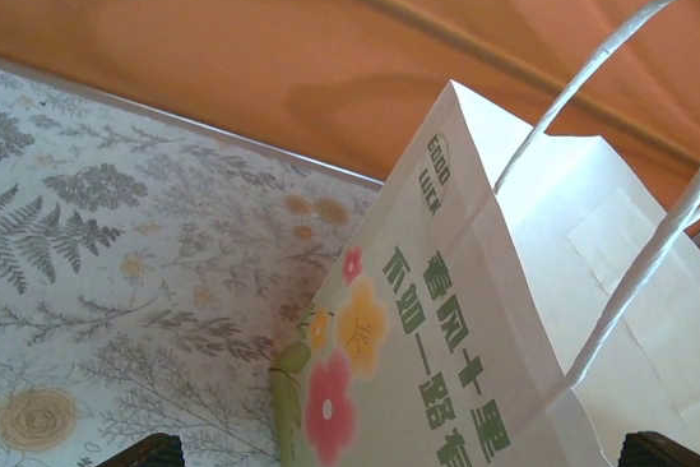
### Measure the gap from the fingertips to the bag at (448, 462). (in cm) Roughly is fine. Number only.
11

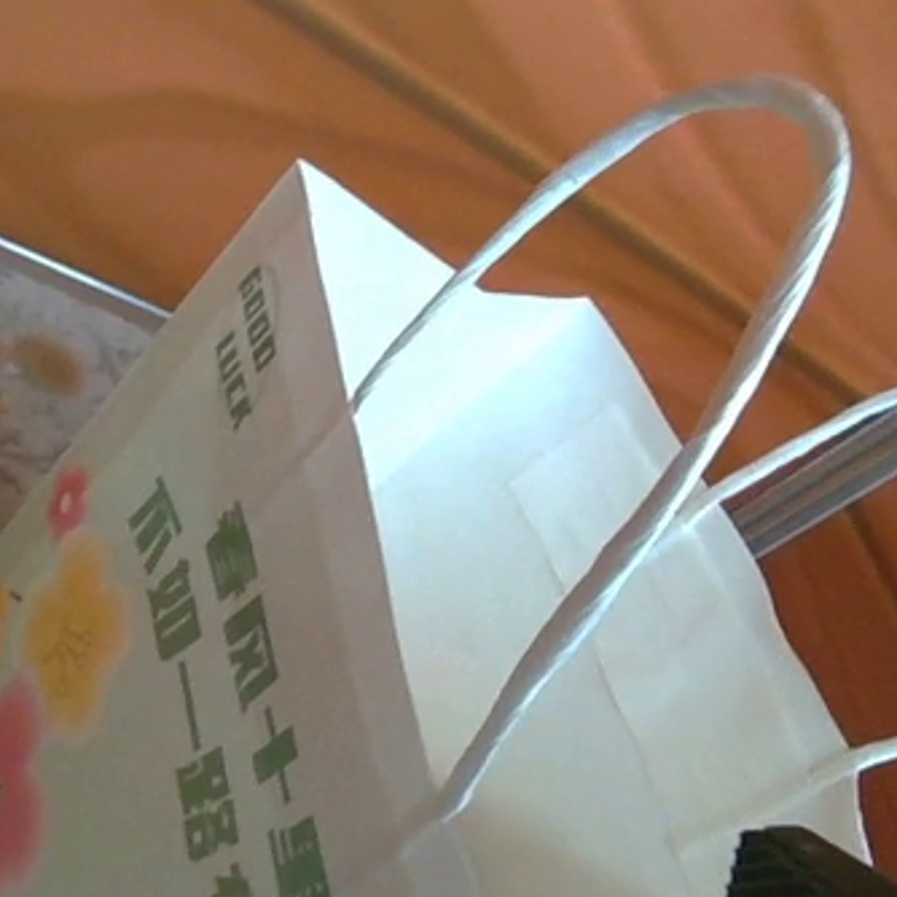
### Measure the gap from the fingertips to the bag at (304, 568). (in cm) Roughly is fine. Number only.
10

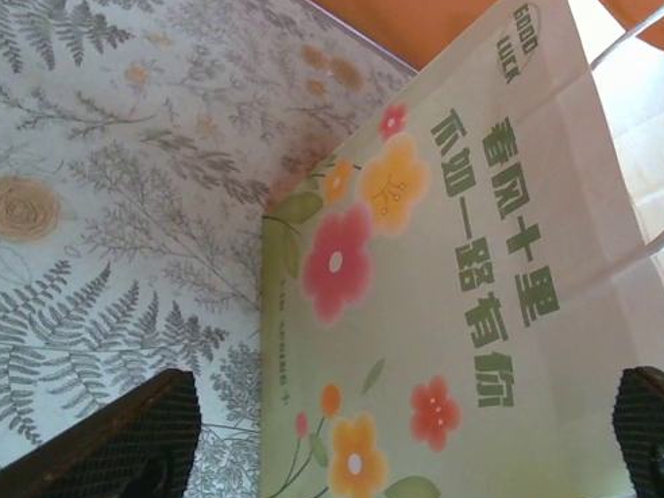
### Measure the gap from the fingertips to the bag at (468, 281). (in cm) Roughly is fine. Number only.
13

